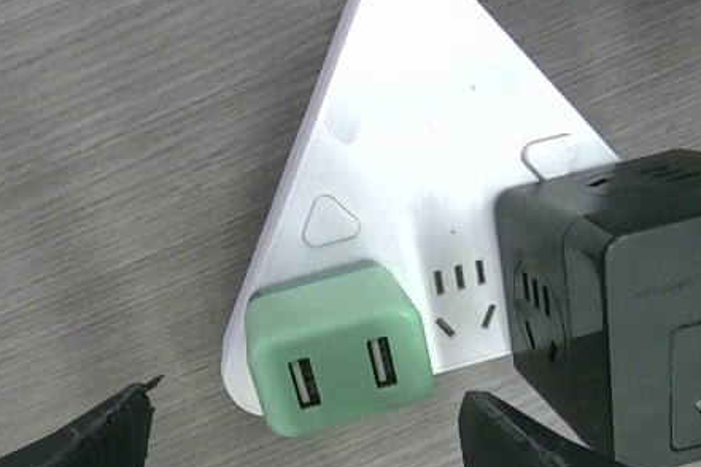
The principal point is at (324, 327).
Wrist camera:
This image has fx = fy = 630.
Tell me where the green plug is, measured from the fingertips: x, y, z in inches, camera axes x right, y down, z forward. (0.3, -0.5, -0.4)
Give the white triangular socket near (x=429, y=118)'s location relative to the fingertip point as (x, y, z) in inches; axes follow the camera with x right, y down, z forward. (1.3, -2.9, 0.7)
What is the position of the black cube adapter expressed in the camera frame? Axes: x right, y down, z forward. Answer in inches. (2.7, -0.4, 4.9)
